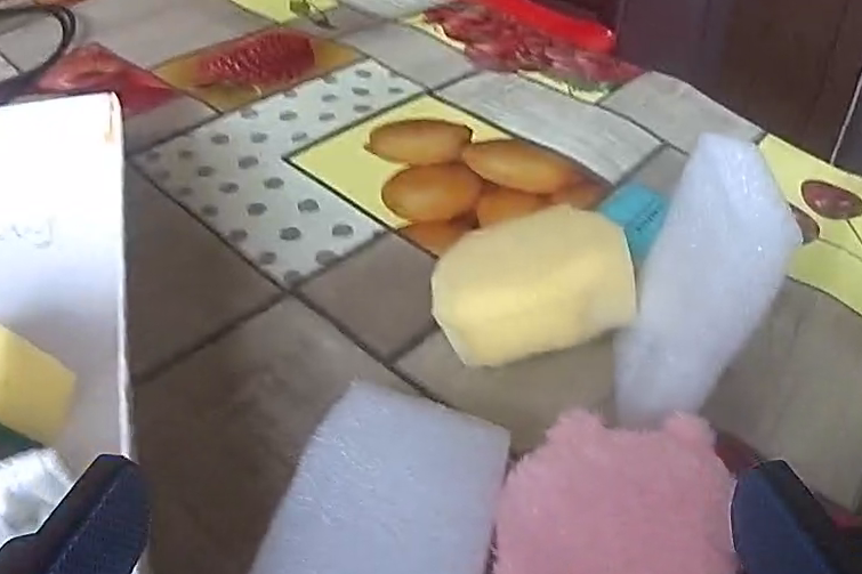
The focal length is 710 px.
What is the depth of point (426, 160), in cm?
31.7
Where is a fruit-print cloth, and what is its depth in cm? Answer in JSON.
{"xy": [333, 168], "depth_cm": 30.7}
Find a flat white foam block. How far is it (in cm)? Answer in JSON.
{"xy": [359, 570], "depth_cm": 14.9}
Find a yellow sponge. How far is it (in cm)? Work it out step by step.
Position in the image: (534, 282)
Edge pixels: (434, 316), (631, 255)
Size in pixels = sqrt((631 - 434)^2 + (316 - 255)^2) = 206 px
Real size ≈ 6.3 cm
Distance from the camera = focal length * real size / size in pixels = 710 * 6.3 / 206 = 21.7 cm
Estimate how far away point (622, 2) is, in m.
0.665
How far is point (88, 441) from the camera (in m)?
0.180
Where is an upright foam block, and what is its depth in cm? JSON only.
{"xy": [699, 282], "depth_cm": 17.5}
